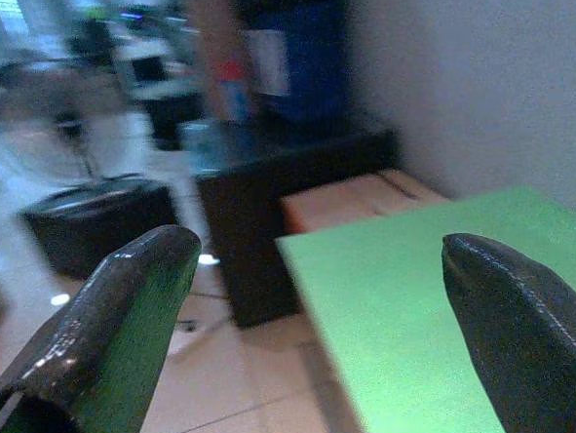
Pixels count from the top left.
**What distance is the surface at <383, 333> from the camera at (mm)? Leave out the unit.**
461

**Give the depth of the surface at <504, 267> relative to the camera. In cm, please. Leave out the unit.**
8.1

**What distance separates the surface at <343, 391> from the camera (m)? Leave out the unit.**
0.406

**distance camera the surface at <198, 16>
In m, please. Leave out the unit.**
1.059

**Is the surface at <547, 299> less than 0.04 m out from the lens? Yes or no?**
no

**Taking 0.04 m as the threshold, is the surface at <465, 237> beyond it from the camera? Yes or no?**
yes

